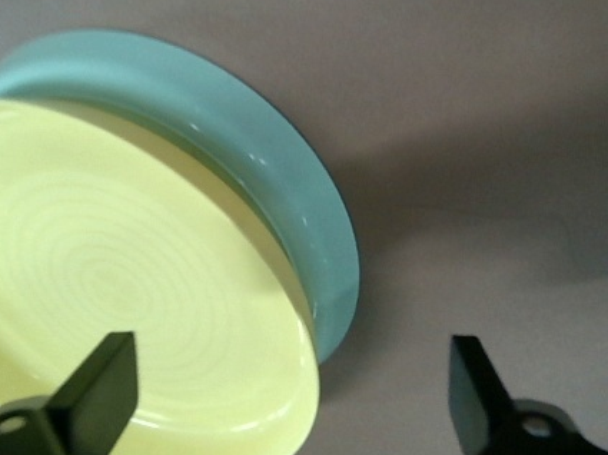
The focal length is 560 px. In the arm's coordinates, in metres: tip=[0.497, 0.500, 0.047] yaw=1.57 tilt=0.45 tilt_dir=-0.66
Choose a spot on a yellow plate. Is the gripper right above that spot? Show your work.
Yellow plate: at (42, 229)
Spot straight below the gripper: (338, 265)
Error right in the image ~ -0.122 m
Error up in the image ~ 0.000 m
Image right, in the arm's axes = (cos(yaw), sin(yaw)) = (cos(1.57), sin(1.57)) = (0.001, 1.000)
Image up, in the arm's axes = (-sin(yaw), cos(yaw)) = (-1.000, 0.001)
Move = error right * image right + error up * image up = -0.122 * (0.001, 1.000) + 0.000 * (-1.000, 0.001) = (0.000, -0.122) m
Goal = tip + move = (0.497, 0.500) + (0.000, -0.122) = (0.497, 0.378) m
Length of the move = sqrt(0.000**2 + (-0.122)**2) = 0.122 m
Lined up (within 0.02 m)? 0.122 >= 0.02, so no
